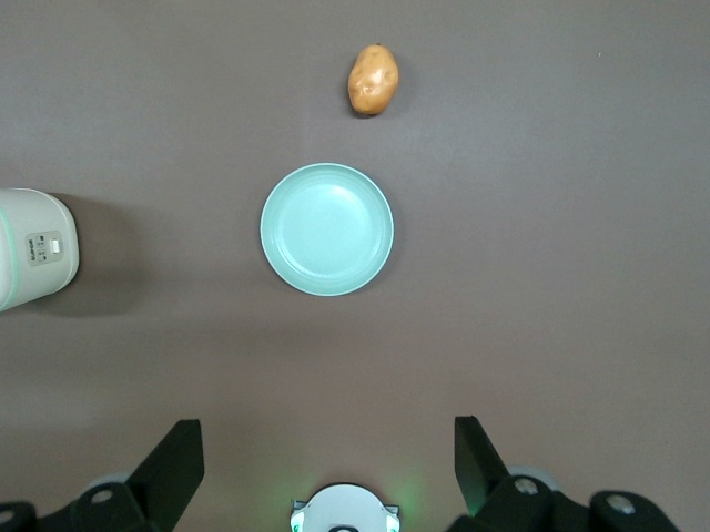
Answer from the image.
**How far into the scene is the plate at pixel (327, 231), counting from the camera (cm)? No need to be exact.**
64 centimetres

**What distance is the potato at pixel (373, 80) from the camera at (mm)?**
556 millimetres

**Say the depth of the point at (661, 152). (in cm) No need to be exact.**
63 centimetres

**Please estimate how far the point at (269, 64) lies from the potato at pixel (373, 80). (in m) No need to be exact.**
0.16 metres

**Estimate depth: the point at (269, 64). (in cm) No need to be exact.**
61 centimetres

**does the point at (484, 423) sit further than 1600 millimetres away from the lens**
nope

